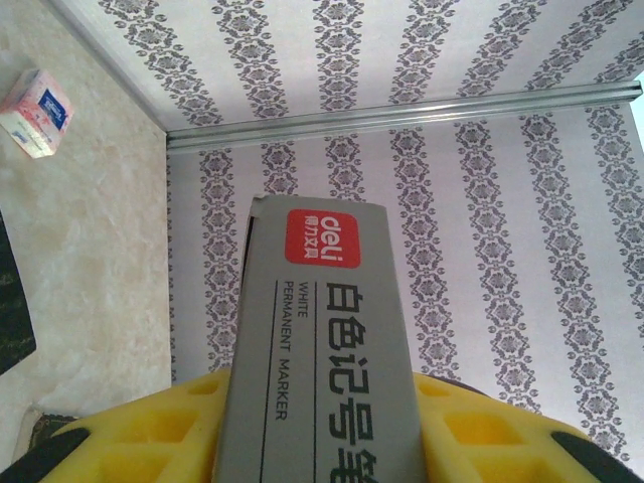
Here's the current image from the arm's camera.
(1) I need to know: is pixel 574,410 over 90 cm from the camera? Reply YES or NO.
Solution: NO.
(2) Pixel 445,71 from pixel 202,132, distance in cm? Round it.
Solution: 49
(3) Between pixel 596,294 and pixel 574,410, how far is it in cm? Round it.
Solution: 22
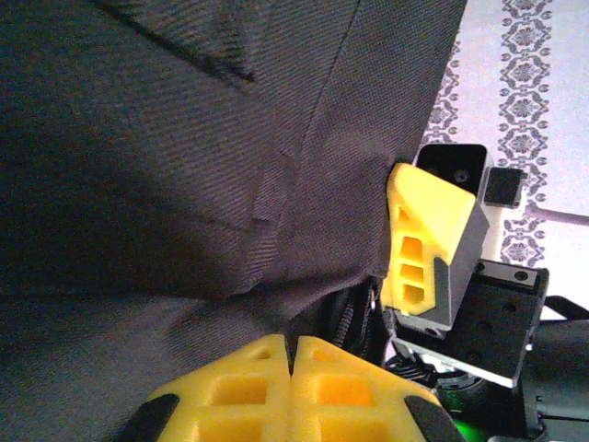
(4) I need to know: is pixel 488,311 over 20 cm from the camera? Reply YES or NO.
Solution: NO.
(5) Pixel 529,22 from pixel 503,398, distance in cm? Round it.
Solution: 62
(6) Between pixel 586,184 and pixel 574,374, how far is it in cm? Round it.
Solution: 50
